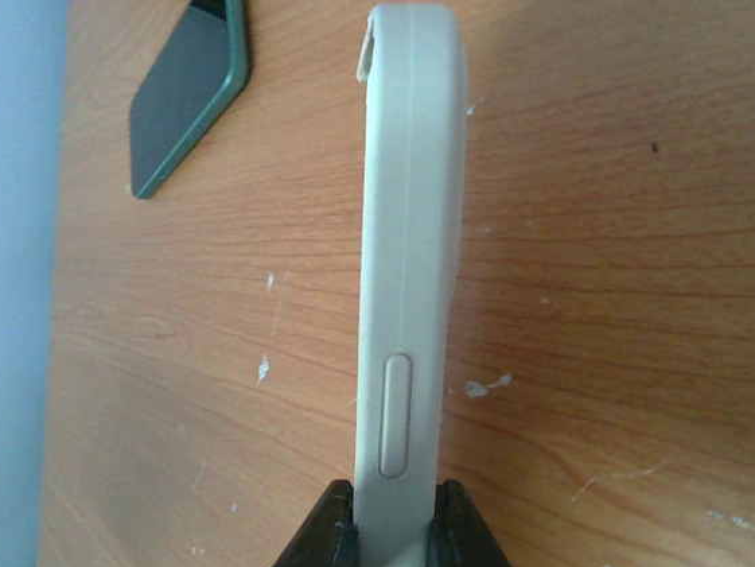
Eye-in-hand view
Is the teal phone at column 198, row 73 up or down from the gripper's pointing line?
Up.

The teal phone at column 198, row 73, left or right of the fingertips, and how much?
10.0 cm to the left.

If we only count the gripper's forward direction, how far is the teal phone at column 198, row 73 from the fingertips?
22.0 cm.

